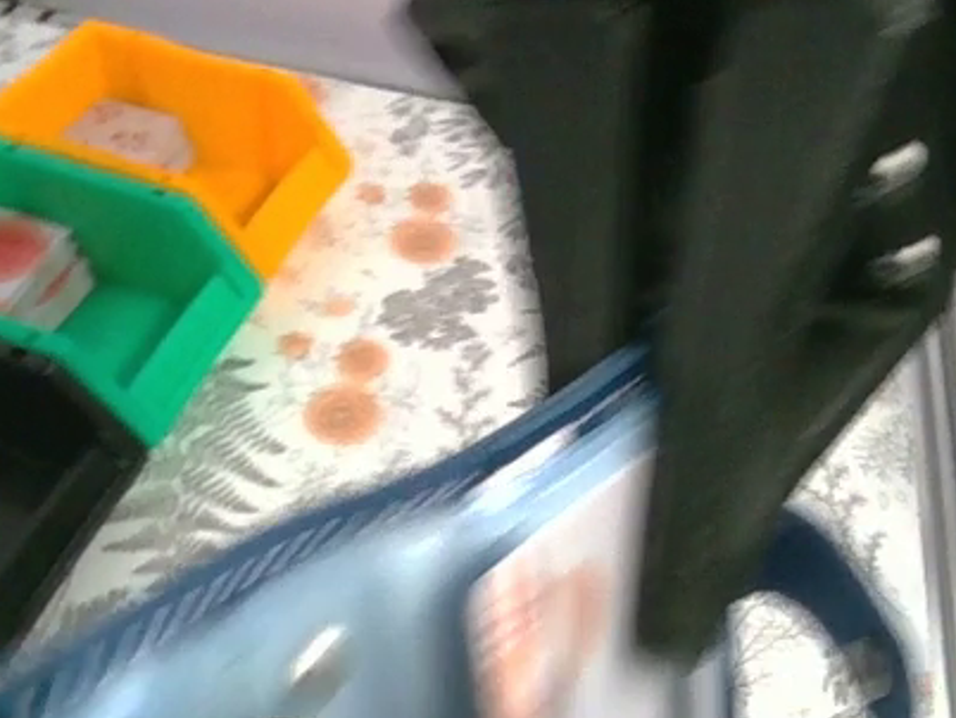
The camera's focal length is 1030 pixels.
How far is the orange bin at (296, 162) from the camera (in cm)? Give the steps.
Actual size: about 18.4 cm
Opposite edges: (46, 56), (324, 201)
Size in the image = sqrt((324 - 46)^2 + (201 - 56)^2) = 314 px
Distance = focal length * actual size / size in the image = 1030 * 18.4 / 314 = 60.4 cm
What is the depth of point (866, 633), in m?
0.159
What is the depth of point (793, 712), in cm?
47.7
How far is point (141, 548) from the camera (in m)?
0.498
